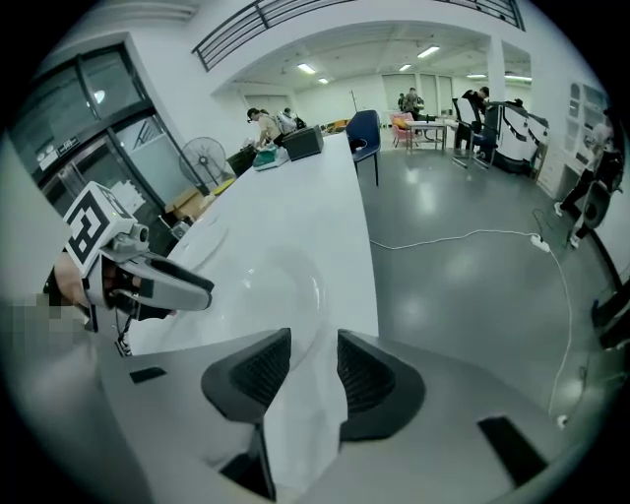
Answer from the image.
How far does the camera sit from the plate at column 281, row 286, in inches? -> 6.2 in
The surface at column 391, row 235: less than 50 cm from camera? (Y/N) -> N
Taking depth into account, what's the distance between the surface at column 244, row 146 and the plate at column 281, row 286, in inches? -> 136.4 in
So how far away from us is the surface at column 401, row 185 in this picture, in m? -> 1.506 m
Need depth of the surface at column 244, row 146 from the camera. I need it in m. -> 2.404 m
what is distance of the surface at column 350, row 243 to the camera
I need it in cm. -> 16.7 cm
